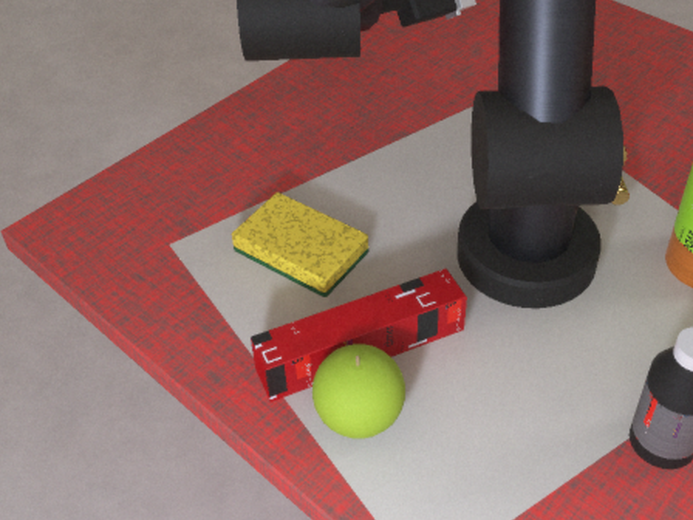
[request] Roughly how far is the sponge at pixel column 300, row 243 from the bottle at pixel column 678, row 400 in the actual scene (cm)? Roughly is fine.
[reply] About 37 centimeters
[request] Now find how far the box at pixel column 361, row 324 is from point column 679, row 166. Report lengths in cm. Roughly is fine.
[reply] About 42 centimeters
[request] The sponge at pixel column 300, row 243 or point column 525, row 178: which one is farther away from the camera?
[reply] The sponge at pixel column 300, row 243
[request] Using depth, how far is point column 525, row 178 from point column 599, row 175 (cm)? Roughly is fine.
[reply] About 6 centimeters
[request] Is the bottle at pixel column 678, row 400 nearer to the camera than point column 307, row 79, or the other way round?
[reply] The bottle at pixel column 678, row 400
[request] Please estimate how far point column 252, row 251 lies from point column 307, row 79. Report lengths in cm. Roughly is fine.
[reply] About 30 centimeters
